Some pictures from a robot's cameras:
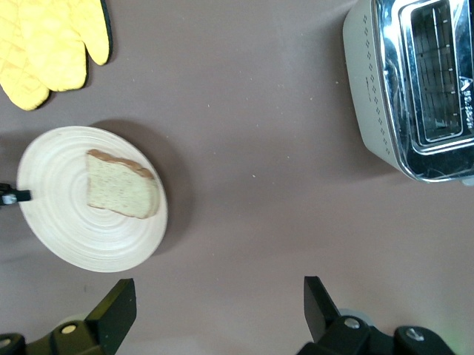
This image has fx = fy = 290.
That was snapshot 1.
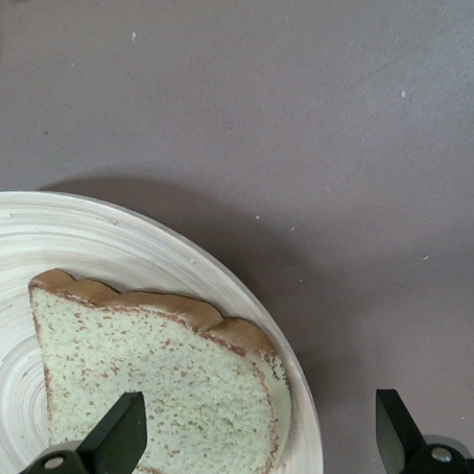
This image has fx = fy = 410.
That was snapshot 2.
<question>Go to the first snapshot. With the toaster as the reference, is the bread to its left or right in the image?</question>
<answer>left</answer>
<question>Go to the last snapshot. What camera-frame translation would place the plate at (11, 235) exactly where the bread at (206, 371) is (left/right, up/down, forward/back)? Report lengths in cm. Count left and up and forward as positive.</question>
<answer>-10.2, -6.5, -1.2</answer>
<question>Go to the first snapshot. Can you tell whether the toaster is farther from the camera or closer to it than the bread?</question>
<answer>closer</answer>
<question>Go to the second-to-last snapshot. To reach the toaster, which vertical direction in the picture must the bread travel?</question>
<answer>up</answer>
